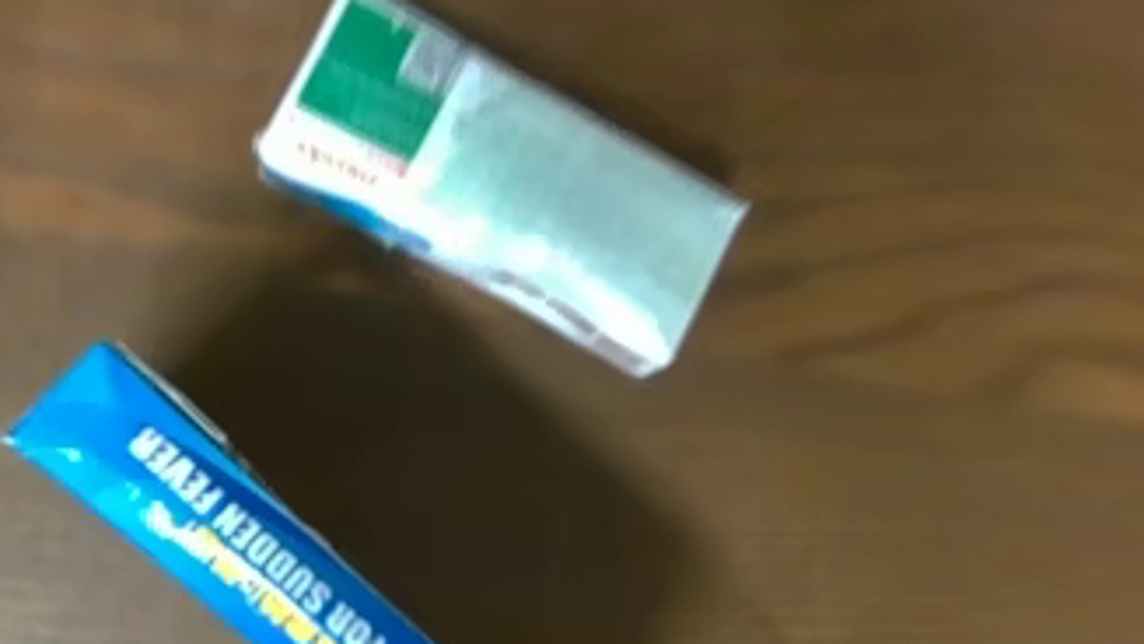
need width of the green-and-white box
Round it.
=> ~0.05 meters
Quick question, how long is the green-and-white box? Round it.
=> ~0.12 meters
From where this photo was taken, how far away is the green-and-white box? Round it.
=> ~0.28 meters
